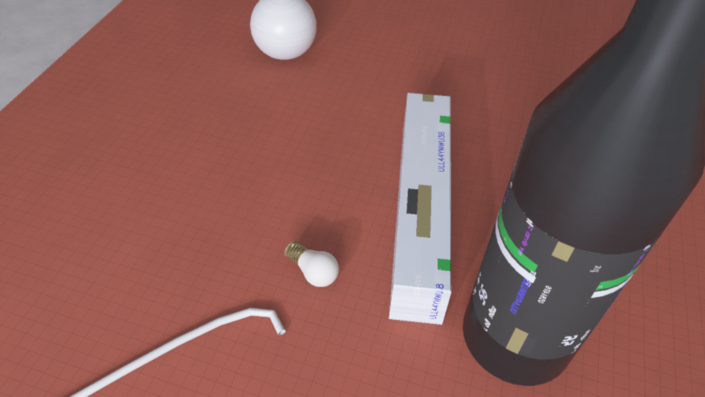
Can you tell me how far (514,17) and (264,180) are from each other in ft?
1.207

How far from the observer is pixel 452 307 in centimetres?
41.2

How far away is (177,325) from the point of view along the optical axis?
39.8cm

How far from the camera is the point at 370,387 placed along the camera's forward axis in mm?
372

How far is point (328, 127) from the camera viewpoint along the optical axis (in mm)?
533

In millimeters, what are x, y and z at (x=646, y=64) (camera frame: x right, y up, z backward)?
(109, 49, -212)

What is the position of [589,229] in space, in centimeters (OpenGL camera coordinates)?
(10.4, -1.4, -25.1)

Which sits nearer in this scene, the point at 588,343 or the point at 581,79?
the point at 581,79

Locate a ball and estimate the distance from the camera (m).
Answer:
[283,27], 0.550 m

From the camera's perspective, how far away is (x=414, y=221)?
405mm

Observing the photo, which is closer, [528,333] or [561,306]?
[561,306]

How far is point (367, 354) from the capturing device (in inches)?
15.23

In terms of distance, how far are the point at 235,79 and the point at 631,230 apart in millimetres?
428

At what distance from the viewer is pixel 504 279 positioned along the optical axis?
1.028ft

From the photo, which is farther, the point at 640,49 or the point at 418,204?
the point at 418,204

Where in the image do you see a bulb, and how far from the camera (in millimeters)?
(313, 264), 405 millimeters

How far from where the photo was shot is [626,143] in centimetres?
22.4

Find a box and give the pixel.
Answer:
[423, 213]

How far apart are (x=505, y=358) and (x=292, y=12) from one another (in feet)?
1.221

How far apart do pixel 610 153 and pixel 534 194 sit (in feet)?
0.142
